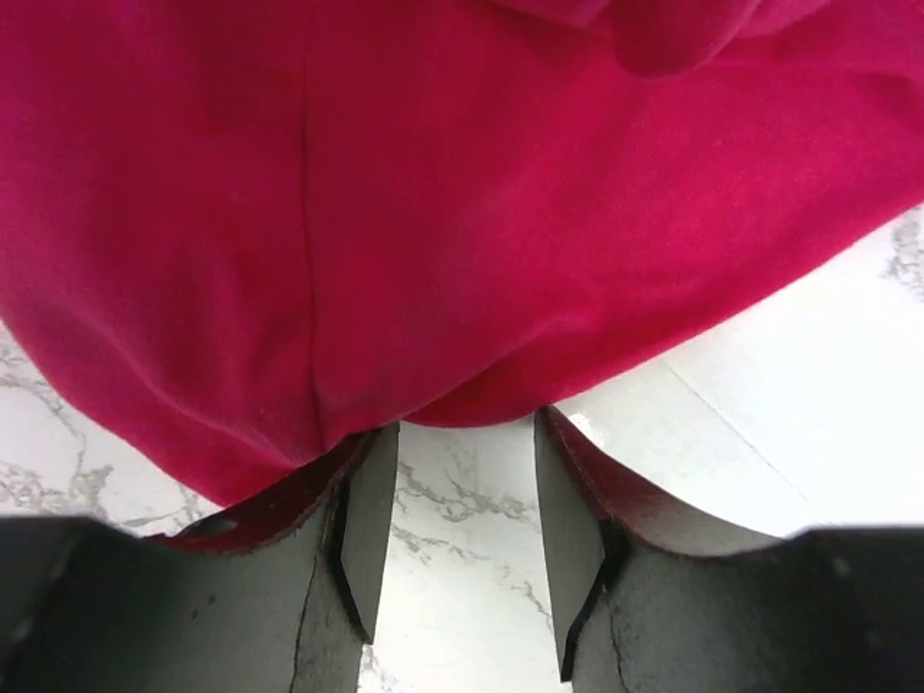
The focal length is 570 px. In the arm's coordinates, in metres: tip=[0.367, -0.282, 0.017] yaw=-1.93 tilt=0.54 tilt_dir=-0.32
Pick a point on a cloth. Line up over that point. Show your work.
Cloth: at (303, 224)
Where the gripper would land: (463, 419)
Gap right in the picture ≈ -0.035 m
Gap up in the picture ≈ 0.052 m
Picture right, in the arm's axes = (cos(yaw), sin(yaw)) = (cos(-1.93), sin(-1.93)) = (-0.352, -0.936)
Picture up, in the arm's axes = (-sin(yaw), cos(yaw)) = (0.936, -0.352)
Move = gap right × picture right + gap up × picture up = -0.035 × (-0.352, -0.936) + 0.052 × (0.936, -0.352) = (0.061, 0.014) m
Goal = tip + move = (0.367, -0.282) + (0.061, 0.014) = (0.428, -0.268) m
Distance to move = √(0.061² + 0.014²) = 0.063 m
Already lined up (within 0.02 m)? 0.063 ≥ 0.02, so no
